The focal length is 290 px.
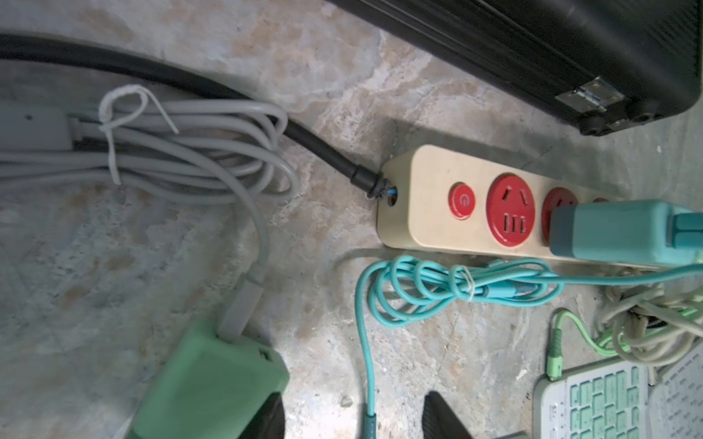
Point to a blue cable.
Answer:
[369,376]

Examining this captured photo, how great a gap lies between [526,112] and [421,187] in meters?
0.13

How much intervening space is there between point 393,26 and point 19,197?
0.17 m

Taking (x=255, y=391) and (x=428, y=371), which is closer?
(x=255, y=391)

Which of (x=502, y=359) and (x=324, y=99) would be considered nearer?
(x=324, y=99)

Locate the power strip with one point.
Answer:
(429, 198)

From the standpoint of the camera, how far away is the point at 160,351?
112mm

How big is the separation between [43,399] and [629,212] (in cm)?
24.3

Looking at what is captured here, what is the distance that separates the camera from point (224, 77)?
129 mm

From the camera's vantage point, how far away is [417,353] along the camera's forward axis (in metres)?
0.16

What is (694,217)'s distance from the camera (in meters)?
0.12

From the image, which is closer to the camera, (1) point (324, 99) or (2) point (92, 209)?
(2) point (92, 209)

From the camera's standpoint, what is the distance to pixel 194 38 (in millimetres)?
126

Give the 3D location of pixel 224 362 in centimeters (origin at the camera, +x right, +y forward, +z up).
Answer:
(-4.3, 9.6, -4.6)

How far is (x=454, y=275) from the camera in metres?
0.16

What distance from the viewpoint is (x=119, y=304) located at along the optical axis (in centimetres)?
10.8

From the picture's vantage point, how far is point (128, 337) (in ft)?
0.35

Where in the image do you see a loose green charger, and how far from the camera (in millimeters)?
(211, 394), 94 millimeters

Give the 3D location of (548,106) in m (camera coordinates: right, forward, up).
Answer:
(0.137, 0.203, 0.072)

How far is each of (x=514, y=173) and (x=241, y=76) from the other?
14.5 centimetres
